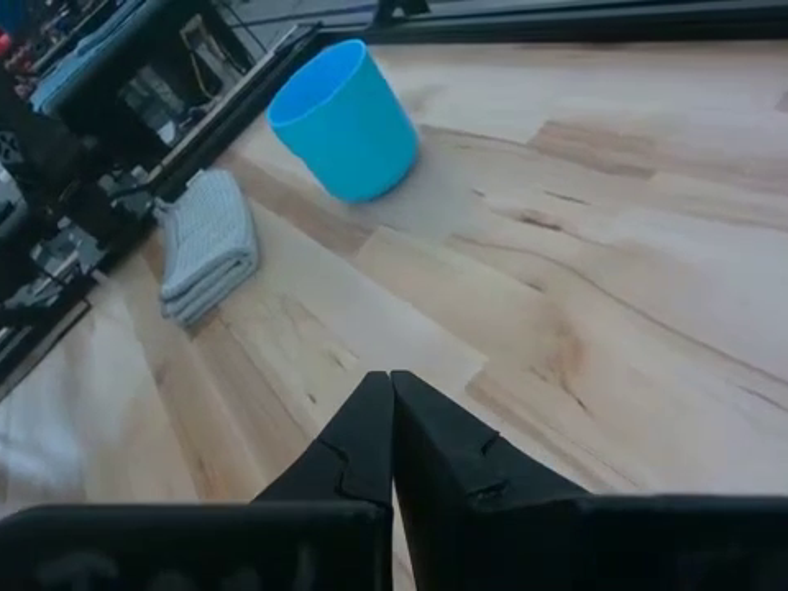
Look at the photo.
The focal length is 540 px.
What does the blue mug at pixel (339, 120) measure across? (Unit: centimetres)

It's about 7.9 centimetres across.

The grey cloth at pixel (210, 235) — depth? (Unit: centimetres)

50.0 centimetres, roughly.

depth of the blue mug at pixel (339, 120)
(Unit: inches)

Maybe 14.0 inches.

